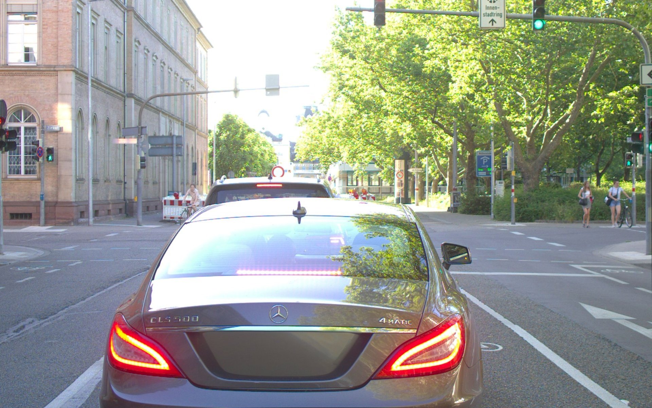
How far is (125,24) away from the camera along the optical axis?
5403cm

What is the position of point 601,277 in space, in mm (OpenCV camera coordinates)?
(4945, 1365, 20684)

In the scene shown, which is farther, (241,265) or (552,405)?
(552,405)

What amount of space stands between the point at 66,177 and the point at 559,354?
3581cm

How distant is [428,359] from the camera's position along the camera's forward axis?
5078 millimetres

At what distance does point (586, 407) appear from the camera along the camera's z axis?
8.19 metres

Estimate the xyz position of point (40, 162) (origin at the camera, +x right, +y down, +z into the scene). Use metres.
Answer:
(-11.55, -1.50, 47.37)

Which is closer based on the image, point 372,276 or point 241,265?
point 372,276

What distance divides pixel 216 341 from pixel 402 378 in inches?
32.1

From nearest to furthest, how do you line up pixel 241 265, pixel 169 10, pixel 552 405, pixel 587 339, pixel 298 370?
pixel 298 370
pixel 241 265
pixel 552 405
pixel 587 339
pixel 169 10

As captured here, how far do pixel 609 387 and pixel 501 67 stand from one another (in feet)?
142

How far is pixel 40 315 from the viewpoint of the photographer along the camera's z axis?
14116 mm

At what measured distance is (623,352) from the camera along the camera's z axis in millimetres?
11056

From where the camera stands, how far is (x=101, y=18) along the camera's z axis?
44646 millimetres

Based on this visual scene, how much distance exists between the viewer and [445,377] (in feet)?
16.5

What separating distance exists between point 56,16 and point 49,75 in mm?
2275

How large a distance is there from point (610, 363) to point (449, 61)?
4701 centimetres

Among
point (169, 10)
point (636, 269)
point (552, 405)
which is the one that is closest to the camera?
point (552, 405)

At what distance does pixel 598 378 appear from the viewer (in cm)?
939

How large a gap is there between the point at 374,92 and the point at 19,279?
55252 millimetres

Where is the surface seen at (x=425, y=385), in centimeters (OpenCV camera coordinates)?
(44, 79, 501)

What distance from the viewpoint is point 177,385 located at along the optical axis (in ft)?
16.2

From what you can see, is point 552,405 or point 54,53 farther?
point 54,53
